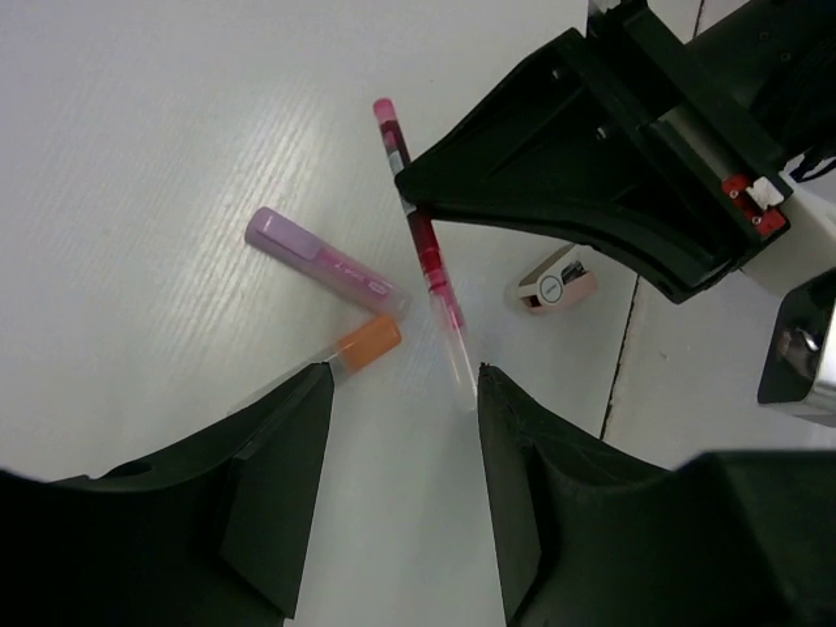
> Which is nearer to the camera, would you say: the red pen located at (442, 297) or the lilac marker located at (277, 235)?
the red pen
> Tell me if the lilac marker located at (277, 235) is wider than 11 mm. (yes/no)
yes
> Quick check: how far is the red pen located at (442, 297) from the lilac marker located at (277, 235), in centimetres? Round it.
about 16 cm
